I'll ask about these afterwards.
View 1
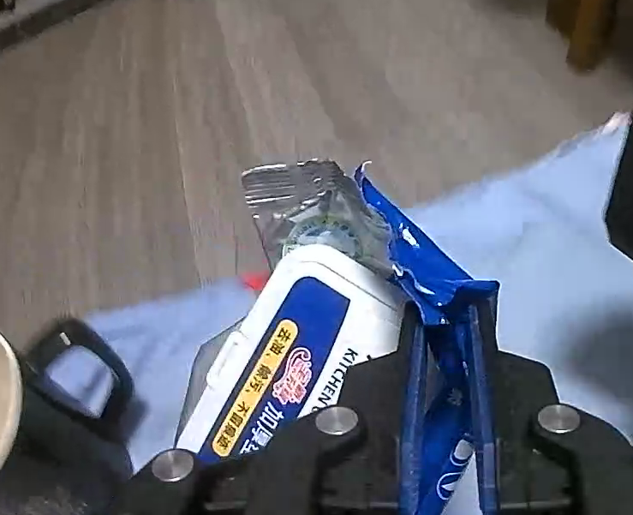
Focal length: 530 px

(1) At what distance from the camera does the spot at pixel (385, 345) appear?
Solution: 12.2 centimeters
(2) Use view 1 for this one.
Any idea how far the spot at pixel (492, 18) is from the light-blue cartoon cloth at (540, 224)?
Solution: 73.5 centimeters
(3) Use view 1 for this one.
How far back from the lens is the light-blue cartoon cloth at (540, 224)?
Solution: 30.8 centimeters
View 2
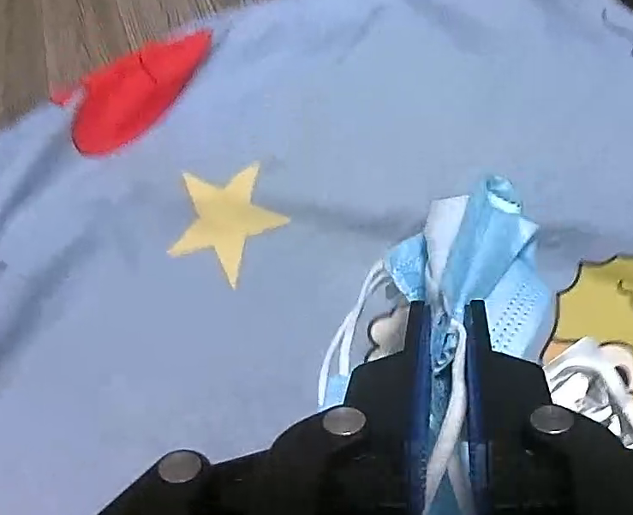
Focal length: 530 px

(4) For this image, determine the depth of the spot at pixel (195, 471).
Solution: 7.2 centimeters
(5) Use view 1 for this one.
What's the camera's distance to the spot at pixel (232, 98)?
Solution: 86.2 centimeters
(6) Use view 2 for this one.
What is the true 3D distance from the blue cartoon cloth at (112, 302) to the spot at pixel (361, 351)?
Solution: 10.6 centimeters
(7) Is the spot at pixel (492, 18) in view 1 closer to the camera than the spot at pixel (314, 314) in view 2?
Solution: no
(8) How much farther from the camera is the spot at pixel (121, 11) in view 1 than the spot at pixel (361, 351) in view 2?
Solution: 101.6 centimeters
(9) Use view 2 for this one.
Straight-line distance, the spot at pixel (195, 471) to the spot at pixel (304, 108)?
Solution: 19.5 centimeters
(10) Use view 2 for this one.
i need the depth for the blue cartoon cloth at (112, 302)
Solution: 21.2 centimeters
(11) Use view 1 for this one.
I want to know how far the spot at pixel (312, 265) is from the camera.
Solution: 13.7 centimeters
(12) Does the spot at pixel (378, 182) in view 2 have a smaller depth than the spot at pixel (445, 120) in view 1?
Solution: yes
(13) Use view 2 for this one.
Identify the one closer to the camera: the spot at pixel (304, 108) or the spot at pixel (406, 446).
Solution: the spot at pixel (406, 446)
